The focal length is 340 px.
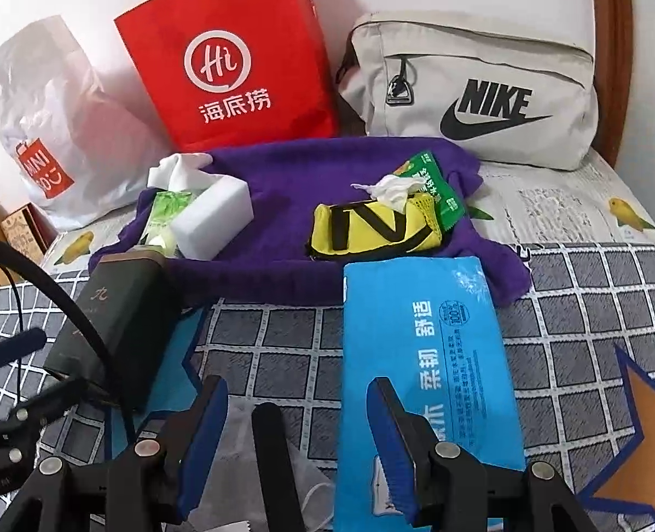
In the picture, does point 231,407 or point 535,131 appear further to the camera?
point 535,131

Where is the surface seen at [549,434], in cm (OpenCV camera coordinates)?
(14.2, 9.9, 15.7)

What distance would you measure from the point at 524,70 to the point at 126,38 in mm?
484

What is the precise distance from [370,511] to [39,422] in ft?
0.556

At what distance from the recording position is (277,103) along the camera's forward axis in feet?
1.245

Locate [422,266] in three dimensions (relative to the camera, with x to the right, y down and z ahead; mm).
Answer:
(56, 0, 193)

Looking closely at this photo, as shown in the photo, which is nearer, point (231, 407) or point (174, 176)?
point (231, 407)

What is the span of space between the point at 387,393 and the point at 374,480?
50mm

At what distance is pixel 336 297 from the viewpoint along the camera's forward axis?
24.8 centimetres

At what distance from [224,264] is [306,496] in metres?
0.177

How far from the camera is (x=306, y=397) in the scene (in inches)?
8.17

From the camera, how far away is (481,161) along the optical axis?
36.6 centimetres

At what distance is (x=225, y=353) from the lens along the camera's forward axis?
23.8 cm

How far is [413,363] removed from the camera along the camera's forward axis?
15.2 centimetres

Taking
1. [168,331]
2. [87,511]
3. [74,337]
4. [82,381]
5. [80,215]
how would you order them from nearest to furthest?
[87,511] < [82,381] < [74,337] < [168,331] < [80,215]

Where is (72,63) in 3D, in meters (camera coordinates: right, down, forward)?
(-0.315, -0.277, 0.281)

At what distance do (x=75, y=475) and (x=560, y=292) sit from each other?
304 mm

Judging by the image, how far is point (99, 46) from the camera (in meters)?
0.385

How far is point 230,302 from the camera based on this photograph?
0.894 feet

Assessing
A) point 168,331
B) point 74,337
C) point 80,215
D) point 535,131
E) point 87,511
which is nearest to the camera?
point 87,511

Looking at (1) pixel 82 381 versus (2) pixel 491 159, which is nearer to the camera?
(1) pixel 82 381

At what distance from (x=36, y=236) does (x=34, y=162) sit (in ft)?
1.577

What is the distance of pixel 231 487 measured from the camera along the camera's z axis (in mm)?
168
